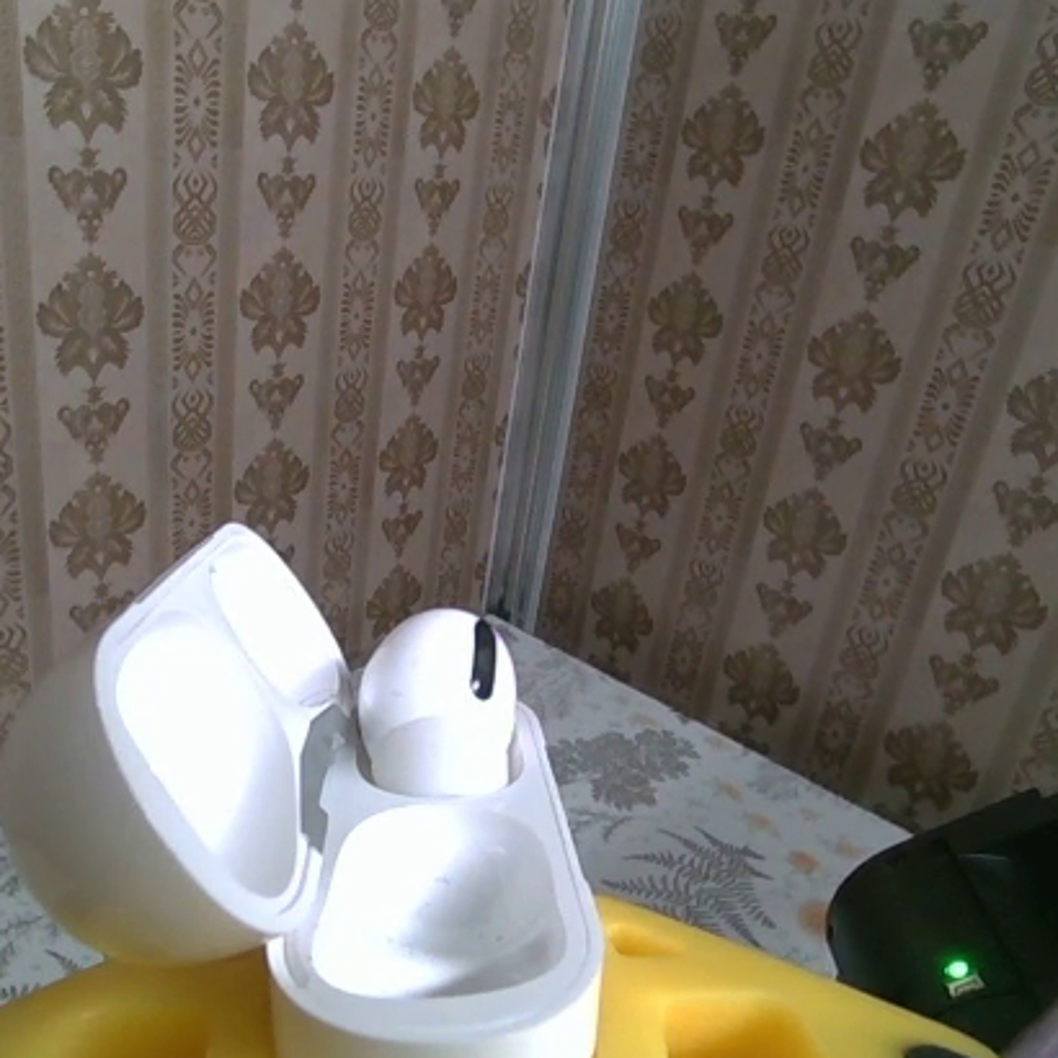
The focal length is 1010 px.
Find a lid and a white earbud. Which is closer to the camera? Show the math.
Lid: at (153, 762), depth ~ 5.7 cm
White earbud: at (439, 679), depth ~ 8.7 cm
Compare the depths: 5.7 < 8.7
Closer: lid
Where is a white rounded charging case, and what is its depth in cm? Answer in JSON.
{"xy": [192, 814], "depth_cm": 5.8}
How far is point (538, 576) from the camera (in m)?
0.98
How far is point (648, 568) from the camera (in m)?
0.89
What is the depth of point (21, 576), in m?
0.63
